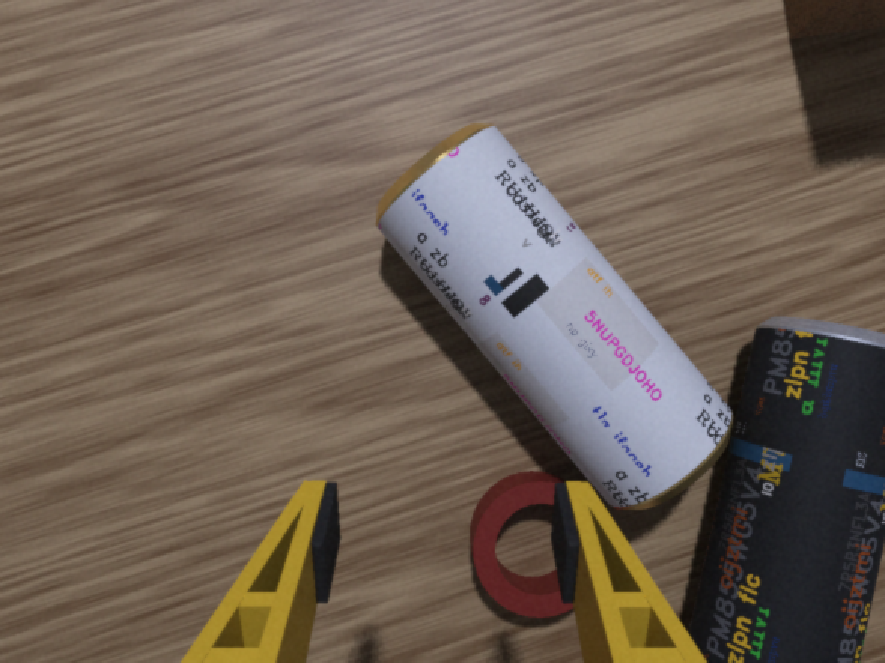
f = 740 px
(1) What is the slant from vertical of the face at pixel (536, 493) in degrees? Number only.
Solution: 90
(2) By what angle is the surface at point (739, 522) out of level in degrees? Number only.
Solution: 69
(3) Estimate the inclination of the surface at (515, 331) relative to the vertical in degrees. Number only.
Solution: 55
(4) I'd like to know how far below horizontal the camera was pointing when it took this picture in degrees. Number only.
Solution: 88
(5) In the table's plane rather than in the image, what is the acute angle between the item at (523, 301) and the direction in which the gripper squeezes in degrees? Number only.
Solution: 50
